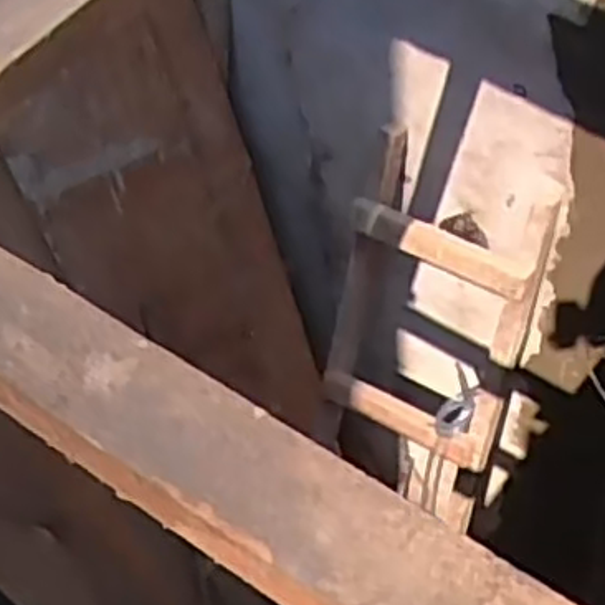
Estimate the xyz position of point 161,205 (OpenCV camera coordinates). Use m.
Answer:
(-0.255, -0.177, 1.880)

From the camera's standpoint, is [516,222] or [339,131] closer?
[516,222]

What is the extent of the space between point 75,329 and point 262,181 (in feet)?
5.37

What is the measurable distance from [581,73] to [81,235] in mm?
852

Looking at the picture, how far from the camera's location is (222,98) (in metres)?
1.97

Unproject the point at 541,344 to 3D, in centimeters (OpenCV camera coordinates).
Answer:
(49.4, 8.7, 208.6)

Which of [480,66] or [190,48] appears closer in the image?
[480,66]

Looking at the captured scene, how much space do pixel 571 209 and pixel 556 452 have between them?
852 millimetres

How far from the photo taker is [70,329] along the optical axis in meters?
0.48

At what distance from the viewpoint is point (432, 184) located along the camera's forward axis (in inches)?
74.78

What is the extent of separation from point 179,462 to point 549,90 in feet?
4.10

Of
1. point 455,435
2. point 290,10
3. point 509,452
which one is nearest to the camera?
point 290,10

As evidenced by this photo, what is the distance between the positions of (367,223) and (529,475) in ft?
3.07

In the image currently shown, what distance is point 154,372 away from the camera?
0.46 metres

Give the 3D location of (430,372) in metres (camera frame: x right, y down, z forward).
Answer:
(0.312, 0.170, 2.470)

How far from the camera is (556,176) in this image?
5.428 feet

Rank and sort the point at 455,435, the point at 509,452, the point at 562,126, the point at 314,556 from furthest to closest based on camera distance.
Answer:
1. the point at 509,452
2. the point at 455,435
3. the point at 562,126
4. the point at 314,556

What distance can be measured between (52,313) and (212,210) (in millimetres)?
1523

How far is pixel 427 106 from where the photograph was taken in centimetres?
174.6

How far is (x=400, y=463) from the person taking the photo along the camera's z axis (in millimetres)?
2826

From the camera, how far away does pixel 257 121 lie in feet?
6.68

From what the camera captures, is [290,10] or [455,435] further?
[455,435]

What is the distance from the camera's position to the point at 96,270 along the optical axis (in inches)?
69.84
